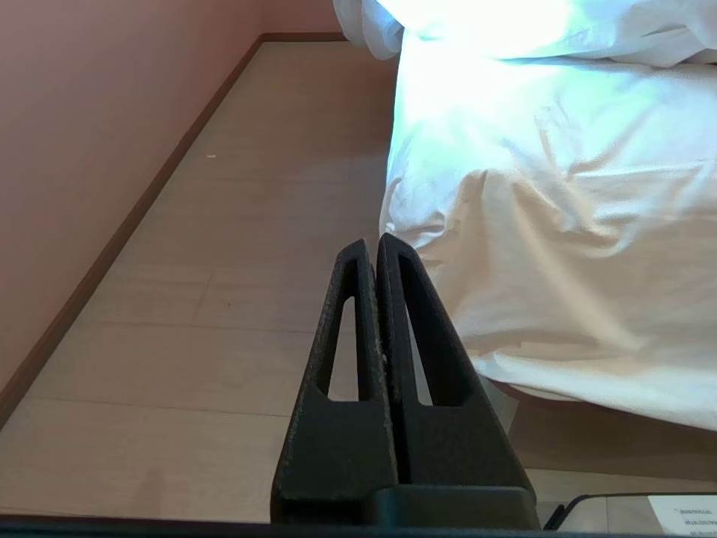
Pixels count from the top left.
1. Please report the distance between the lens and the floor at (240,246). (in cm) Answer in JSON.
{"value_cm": 120.0}
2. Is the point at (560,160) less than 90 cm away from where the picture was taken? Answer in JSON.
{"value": true}
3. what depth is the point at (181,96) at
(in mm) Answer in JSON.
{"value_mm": 1534}
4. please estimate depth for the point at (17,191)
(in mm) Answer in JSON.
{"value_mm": 861}
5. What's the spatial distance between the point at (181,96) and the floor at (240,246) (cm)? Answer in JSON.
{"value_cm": 65.2}
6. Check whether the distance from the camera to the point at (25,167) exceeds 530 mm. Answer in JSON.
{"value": true}
